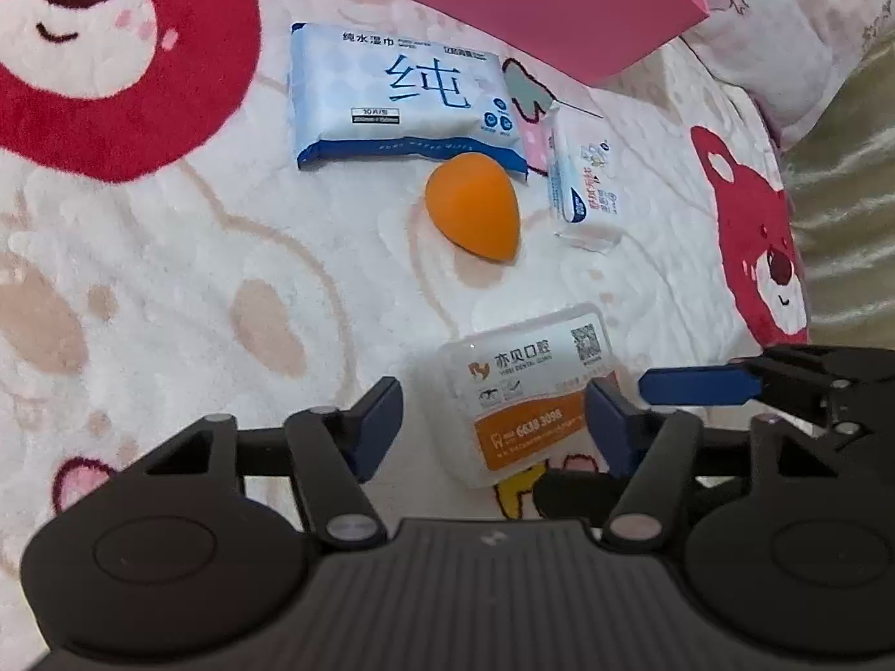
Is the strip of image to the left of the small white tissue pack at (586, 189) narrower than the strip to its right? No
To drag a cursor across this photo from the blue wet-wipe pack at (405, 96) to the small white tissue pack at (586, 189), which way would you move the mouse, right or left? Right
